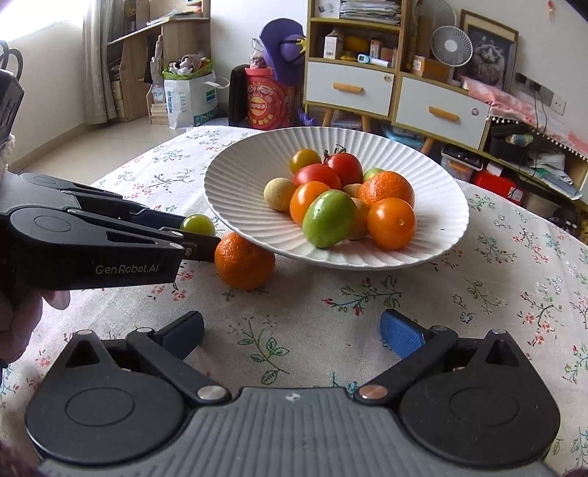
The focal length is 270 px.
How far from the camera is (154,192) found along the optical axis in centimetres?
25.8

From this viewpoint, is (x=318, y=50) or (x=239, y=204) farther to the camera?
(x=318, y=50)

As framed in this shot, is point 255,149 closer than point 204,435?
No

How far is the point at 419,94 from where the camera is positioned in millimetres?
816

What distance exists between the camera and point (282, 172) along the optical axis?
0.798 ft

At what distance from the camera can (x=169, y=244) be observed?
11.8 centimetres

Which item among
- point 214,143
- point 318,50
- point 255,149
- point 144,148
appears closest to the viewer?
point 255,149

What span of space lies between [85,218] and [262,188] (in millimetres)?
145

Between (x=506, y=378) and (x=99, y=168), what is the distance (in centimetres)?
147.4

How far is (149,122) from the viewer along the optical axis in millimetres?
1557

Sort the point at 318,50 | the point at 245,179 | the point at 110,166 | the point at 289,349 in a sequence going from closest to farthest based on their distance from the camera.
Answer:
1. the point at 289,349
2. the point at 245,179
3. the point at 318,50
4. the point at 110,166

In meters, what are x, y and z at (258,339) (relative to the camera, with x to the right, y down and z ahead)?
(-0.018, 0.049, 0.143)

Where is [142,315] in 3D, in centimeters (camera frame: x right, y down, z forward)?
(-9.3, 4.1, 14.9)

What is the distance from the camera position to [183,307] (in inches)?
6.17

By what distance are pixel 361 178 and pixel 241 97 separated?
1.227 m

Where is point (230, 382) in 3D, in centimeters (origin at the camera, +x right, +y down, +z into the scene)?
(-3.1, 6.7, 12.3)

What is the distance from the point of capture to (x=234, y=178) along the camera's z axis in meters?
0.209

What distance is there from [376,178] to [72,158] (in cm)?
180.0

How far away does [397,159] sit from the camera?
24.7 cm

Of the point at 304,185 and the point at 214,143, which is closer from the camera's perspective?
the point at 304,185

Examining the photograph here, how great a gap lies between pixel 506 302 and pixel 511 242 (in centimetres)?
9.7

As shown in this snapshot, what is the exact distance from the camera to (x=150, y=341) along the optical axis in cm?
7.6

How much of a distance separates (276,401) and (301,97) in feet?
4.650
